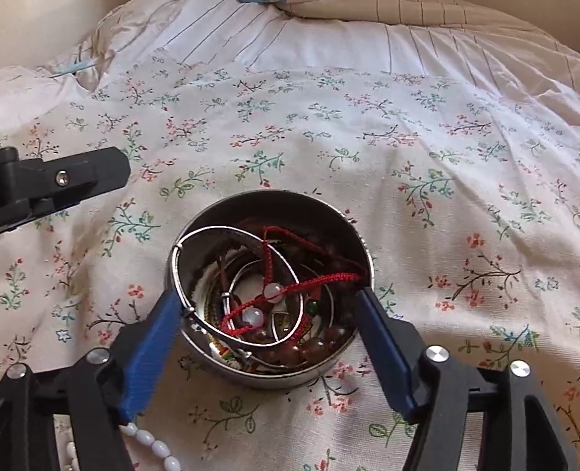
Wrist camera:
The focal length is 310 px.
Measured from the camera, the spot at pixel (424, 183) sits behind the round metal tin at pixel (276, 381) by 3.4 inches.
For the flowered bedspread at pixel (490, 194) versus the spot at pixel (407, 16), the deeper object is the spot at pixel (407, 16).
Taking the spot at pixel (482, 157) as the reference, the spot at pixel (126, 50) is farther away by 8.4 inches.
